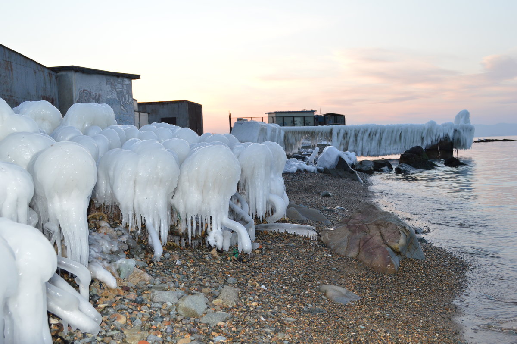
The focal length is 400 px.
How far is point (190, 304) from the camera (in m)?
4.707
